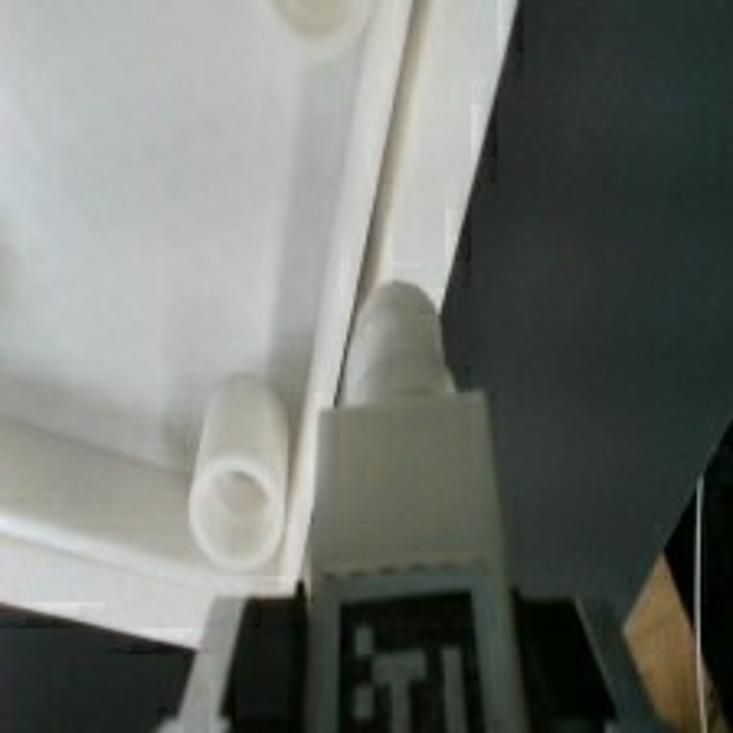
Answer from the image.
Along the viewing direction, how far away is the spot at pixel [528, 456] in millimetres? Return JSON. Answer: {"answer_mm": 222}
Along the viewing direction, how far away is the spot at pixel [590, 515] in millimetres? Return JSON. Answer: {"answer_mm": 236}
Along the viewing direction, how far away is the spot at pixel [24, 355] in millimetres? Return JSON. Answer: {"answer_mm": 184}
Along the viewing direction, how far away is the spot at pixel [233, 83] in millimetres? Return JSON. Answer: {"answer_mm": 158}
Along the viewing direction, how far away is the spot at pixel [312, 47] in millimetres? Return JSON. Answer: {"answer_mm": 130}
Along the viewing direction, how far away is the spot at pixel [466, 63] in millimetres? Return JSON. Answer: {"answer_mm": 134}
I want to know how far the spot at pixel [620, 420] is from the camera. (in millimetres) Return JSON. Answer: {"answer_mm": 218}
